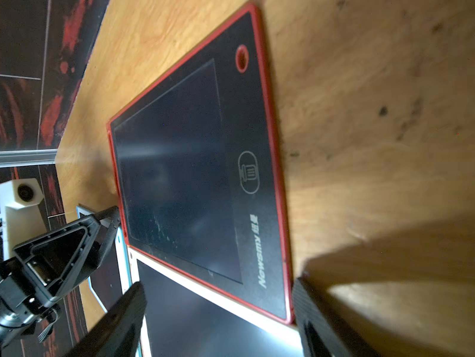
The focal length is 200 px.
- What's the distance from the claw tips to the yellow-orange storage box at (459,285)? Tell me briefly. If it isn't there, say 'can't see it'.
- can't see it
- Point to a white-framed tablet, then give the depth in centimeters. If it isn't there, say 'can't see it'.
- (203,321), 15.1 centimeters
